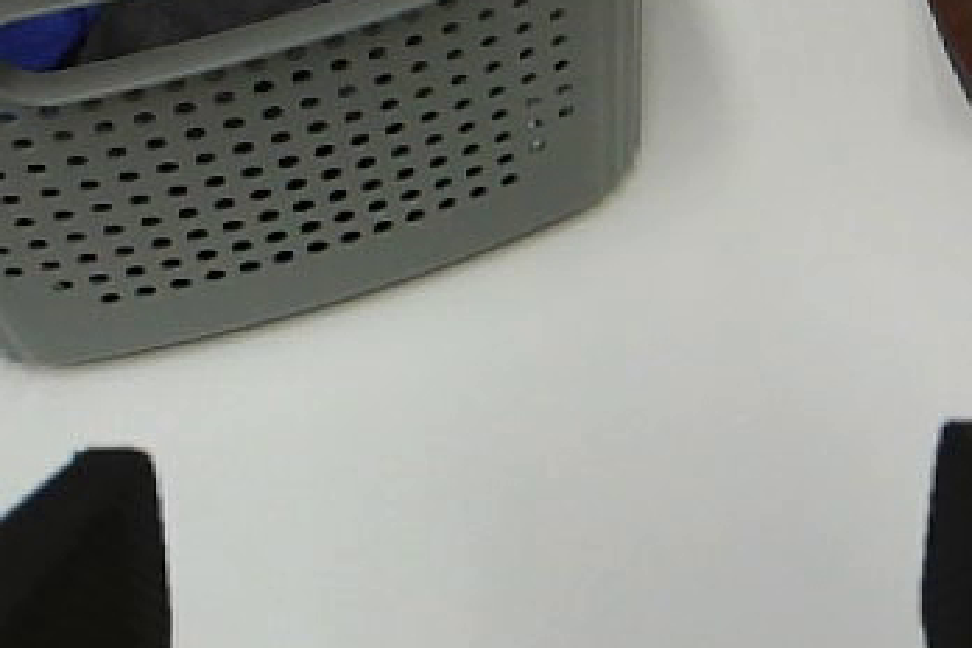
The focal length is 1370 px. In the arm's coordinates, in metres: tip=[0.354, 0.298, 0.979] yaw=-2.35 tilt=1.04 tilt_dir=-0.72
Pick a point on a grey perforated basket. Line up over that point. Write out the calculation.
Grey perforated basket: at (289, 96)
Where the gripper would land: below the picture
Gap right in the picture ≈ -0.074 m
Gap up in the picture ≈ 0.191 m
Picture right, in the arm's axes = (cos(yaw), sin(yaw)) = (cos(-2.35), sin(-2.35)) = (-0.703, -0.711)
Picture up, in the arm's axes = (-sin(yaw), cos(yaw)) = (0.711, -0.703)
Move = gap right · picture right + gap up · picture up = -0.074 · (-0.703, -0.711) + 0.191 · (0.711, -0.703) = (0.188, -0.082) m
Goal = tip + move = (0.354, 0.298) + (0.188, -0.082) = (0.542, 0.216) m
Distance to move = √(0.188² + (-0.082)²) = 0.205 m
Lined up before the move (within 0.02 m)? 0.205 ≥ 0.02, so no
